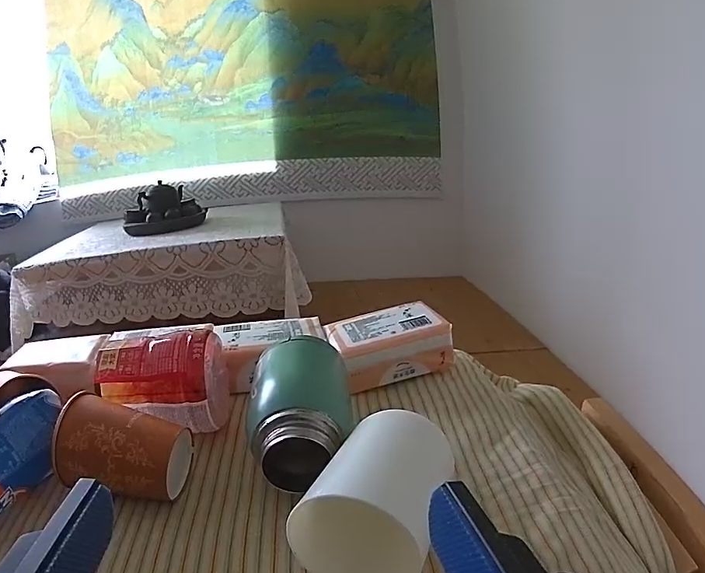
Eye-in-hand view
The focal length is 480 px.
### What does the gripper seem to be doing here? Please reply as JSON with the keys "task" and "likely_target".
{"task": "reaching toward items lying on a striped cloth, probably to pick one up", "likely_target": "unclear, possibly the white cup or the green bottle"}

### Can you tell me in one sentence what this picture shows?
A two-jawed gripper faces a striped cloth strewn with cups, an open green bottle and several packages, with a lace-covered table holding a dark tea set and a landscape painting behind.

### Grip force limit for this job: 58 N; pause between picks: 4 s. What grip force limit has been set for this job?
58 N

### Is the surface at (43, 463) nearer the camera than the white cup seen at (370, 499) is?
No

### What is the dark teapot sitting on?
The dark teapot is on a dark tray on top of the table covered with a white lace cloth.

